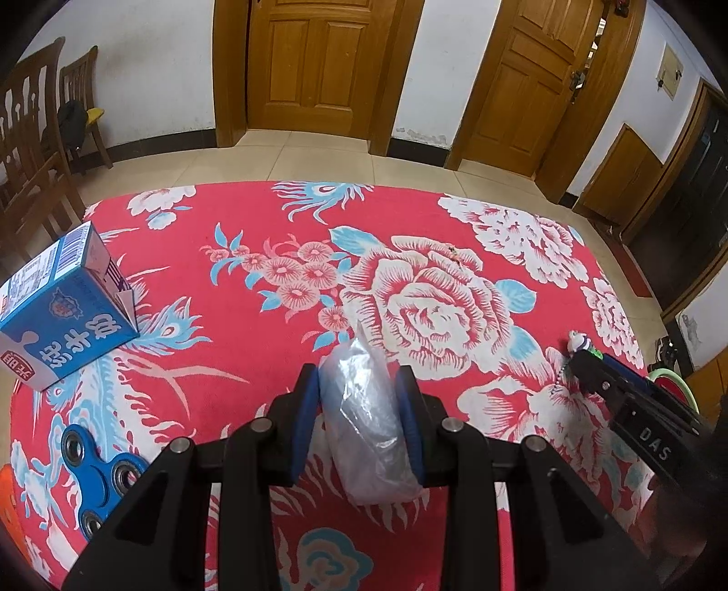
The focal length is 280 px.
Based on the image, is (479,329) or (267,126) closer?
(479,329)

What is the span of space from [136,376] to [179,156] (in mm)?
1707

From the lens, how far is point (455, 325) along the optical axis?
6.42 inches

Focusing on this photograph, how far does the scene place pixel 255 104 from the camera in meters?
1.325

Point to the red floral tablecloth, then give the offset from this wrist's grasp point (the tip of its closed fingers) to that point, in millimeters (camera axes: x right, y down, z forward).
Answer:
(282, 218), offset (-57, -95, 65)

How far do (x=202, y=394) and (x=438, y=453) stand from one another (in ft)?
0.364

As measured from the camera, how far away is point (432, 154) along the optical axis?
1419 millimetres

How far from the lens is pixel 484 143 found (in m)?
1.540

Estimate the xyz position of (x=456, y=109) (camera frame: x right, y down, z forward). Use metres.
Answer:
(0.511, -1.021, 1.170)

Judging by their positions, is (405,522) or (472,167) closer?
(405,522)

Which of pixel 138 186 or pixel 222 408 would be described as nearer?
pixel 222 408

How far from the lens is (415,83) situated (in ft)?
3.497

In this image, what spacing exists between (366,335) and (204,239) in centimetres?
13.1

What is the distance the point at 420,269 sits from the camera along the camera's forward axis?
18.5 centimetres

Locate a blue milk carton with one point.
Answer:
(59, 309)

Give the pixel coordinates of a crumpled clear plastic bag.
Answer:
(364, 418)

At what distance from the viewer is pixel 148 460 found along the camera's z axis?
89 mm

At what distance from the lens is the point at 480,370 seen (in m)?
0.147

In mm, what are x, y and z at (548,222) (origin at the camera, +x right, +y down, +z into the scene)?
(222, -93, 268)

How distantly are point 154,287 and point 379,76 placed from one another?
1600mm

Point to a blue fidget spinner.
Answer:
(98, 473)
